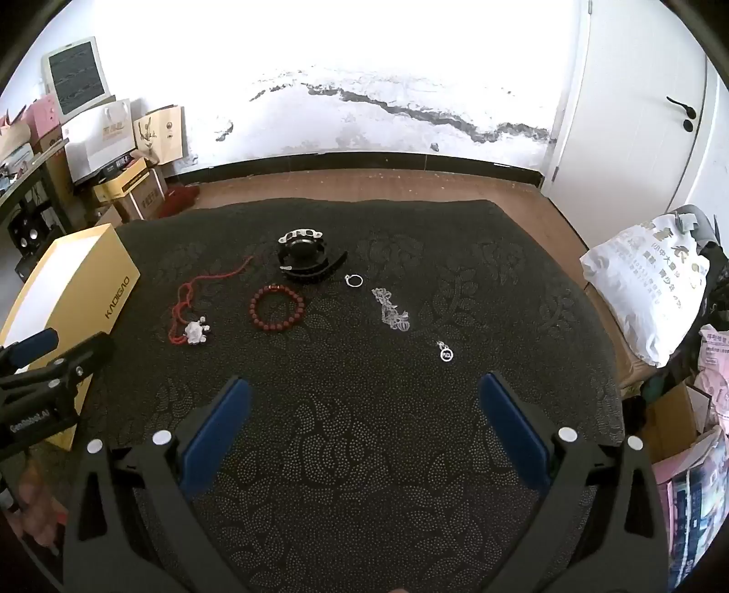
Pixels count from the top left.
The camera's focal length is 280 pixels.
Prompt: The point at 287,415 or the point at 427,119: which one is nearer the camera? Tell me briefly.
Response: The point at 287,415 is nearer.

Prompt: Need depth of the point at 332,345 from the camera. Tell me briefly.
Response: I'd estimate 278 millimetres.

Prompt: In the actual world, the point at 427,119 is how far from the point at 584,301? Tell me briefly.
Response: Just about 1361 millimetres.

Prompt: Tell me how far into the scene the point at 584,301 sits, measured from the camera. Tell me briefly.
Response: It's about 318 millimetres away.

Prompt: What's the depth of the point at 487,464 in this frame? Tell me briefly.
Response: 197 millimetres.

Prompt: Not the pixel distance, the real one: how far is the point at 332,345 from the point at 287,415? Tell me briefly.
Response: ~85 millimetres

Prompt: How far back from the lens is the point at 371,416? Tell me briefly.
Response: Estimated at 231 millimetres.

